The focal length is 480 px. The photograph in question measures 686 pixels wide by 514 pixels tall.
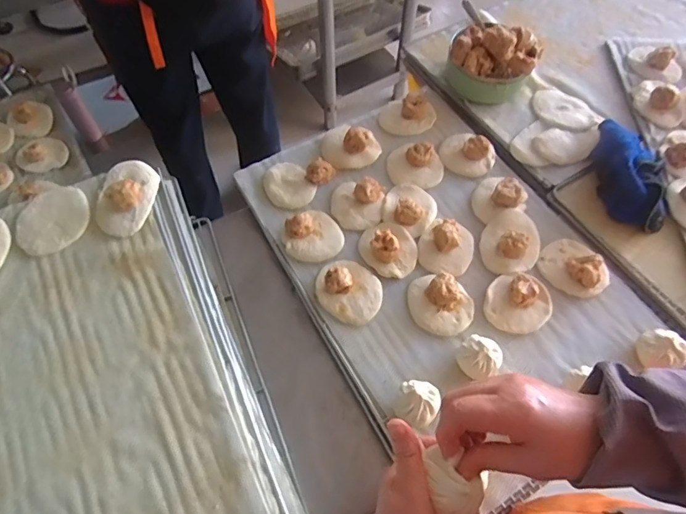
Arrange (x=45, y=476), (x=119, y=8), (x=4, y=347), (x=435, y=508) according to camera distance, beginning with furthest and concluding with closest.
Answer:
(x=119, y=8) > (x=4, y=347) > (x=45, y=476) > (x=435, y=508)

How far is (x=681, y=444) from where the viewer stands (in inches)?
11.81

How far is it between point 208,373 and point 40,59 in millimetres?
2218

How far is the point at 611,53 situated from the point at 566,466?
0.862m

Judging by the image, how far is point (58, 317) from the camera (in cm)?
57.2

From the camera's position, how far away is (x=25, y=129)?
1.034m

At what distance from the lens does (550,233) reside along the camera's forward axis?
74.1 centimetres

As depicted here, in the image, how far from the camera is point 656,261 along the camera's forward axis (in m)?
0.685

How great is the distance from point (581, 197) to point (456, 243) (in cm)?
23.0

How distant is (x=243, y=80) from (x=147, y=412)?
3.195 feet

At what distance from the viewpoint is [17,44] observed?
216.5 cm

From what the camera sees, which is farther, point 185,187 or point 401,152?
point 185,187

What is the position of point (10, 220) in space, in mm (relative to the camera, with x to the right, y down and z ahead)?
(-437, -48, 632)

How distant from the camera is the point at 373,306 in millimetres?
656

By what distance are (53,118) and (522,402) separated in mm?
1131

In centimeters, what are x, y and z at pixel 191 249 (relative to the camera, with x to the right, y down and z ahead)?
(-21.2, -1.1, 67.2)

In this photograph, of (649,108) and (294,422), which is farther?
(649,108)

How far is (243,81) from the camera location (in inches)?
49.71

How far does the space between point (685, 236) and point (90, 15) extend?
120.0cm

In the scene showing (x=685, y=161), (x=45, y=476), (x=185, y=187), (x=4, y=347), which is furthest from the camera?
(x=185, y=187)

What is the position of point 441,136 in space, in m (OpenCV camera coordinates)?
(0.172, -0.210, 0.837)

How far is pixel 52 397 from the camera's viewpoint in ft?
1.723
